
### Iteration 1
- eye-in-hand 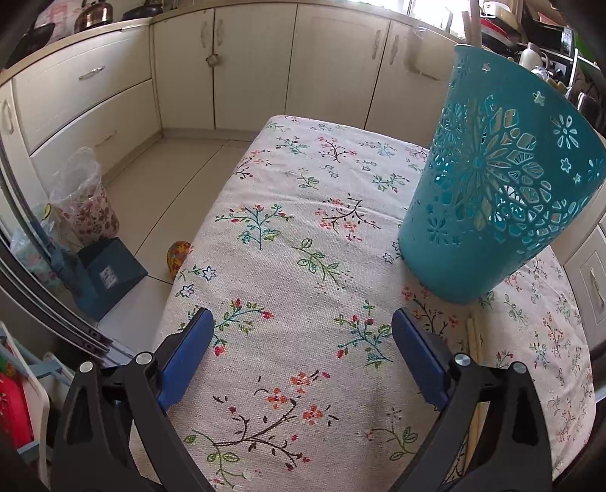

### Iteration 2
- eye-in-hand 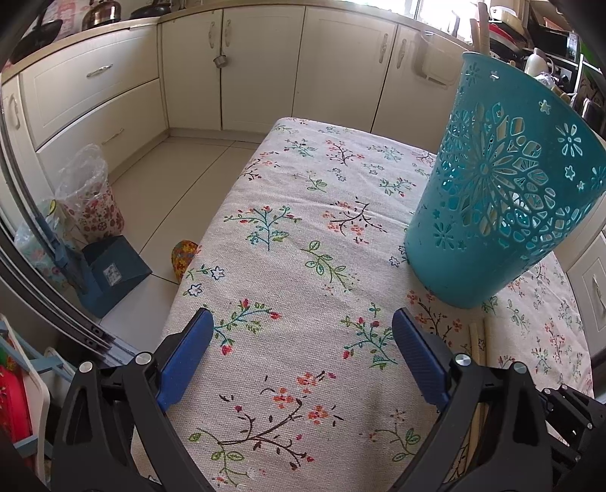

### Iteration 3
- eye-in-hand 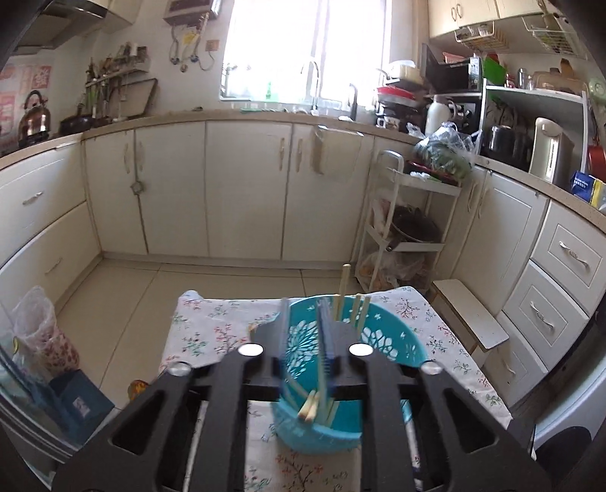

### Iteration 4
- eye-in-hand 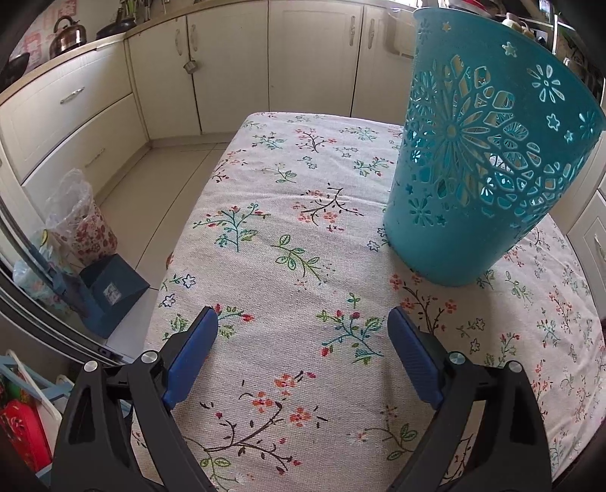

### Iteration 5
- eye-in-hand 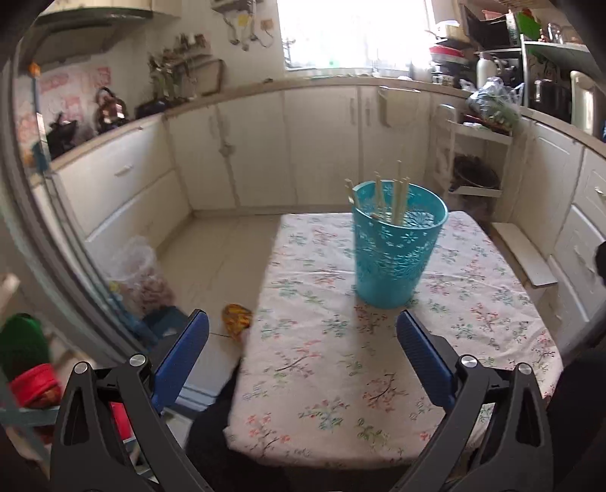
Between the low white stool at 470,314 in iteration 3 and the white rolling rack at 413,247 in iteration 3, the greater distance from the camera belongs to the white rolling rack.
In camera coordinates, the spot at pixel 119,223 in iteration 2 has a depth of 65.2 centimeters.
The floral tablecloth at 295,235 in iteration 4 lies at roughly 16.4 centimeters from the camera.
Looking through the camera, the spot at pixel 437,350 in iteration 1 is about 7.2 centimeters away.
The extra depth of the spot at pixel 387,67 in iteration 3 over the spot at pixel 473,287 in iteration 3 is 36.6 centimeters.
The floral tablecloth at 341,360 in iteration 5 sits 27.3 centimeters from the camera.
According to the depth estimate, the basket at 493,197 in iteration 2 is 8.9 centimeters from the camera.
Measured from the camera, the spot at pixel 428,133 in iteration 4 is 9.5 centimeters away.
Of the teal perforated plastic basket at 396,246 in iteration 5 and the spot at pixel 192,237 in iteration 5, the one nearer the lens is the teal perforated plastic basket at 396,246 in iteration 5.
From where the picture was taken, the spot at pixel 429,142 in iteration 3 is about 78.3 centimeters away.
